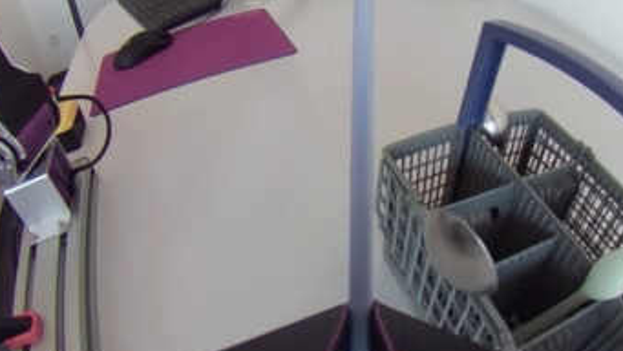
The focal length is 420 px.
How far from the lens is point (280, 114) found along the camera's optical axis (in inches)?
20.93

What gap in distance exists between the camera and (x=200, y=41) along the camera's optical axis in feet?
2.416

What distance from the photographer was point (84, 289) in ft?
1.076

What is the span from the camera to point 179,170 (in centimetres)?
47.0

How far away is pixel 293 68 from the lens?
620 millimetres

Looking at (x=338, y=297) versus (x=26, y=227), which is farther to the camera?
(x=26, y=227)

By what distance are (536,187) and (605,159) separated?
0.258m

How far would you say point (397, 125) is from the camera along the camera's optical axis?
0.495 meters

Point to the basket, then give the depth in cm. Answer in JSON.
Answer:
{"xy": [530, 209], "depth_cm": 23.7}

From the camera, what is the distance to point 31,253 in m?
0.347

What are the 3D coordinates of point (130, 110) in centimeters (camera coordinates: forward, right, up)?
(58.6, -27.6, 10.0)

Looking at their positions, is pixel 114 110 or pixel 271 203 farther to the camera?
pixel 114 110

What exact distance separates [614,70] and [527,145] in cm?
49.4

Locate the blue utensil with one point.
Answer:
(359,170)

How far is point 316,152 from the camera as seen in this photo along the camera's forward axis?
0.468 metres

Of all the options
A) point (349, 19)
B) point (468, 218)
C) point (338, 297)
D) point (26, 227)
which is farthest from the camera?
point (349, 19)

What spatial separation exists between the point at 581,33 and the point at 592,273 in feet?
2.387

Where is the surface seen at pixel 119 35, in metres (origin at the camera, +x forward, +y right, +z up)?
(0.839, -0.442, 0.319)

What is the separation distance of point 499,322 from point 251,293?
0.220m
